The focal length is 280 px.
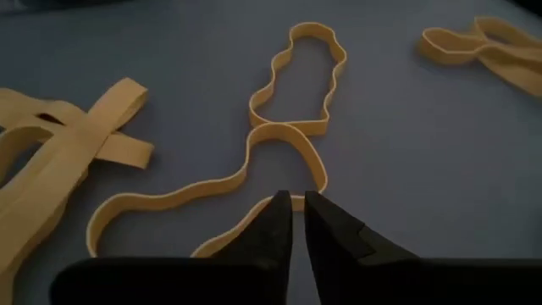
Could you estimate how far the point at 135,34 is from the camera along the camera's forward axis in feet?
0.863

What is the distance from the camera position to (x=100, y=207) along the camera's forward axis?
14.6 centimetres

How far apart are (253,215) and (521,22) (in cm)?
43.6

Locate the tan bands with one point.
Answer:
(288, 111)

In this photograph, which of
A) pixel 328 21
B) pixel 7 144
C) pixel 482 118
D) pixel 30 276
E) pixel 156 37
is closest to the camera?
pixel 30 276

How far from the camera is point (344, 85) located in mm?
243

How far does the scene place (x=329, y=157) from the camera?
193mm

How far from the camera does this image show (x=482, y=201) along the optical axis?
18.1 cm

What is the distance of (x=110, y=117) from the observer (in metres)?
0.169

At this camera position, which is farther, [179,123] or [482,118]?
[482,118]

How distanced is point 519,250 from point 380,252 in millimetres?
163

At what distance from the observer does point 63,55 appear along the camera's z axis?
235mm

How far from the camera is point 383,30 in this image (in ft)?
1.016

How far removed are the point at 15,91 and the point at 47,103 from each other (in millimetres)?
42

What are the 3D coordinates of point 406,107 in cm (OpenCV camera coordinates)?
(11.3, -4.0, 23.3)

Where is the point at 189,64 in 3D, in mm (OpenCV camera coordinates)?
(-74, -79, 242)

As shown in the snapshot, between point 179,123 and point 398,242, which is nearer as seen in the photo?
point 398,242

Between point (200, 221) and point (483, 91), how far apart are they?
0.278 meters
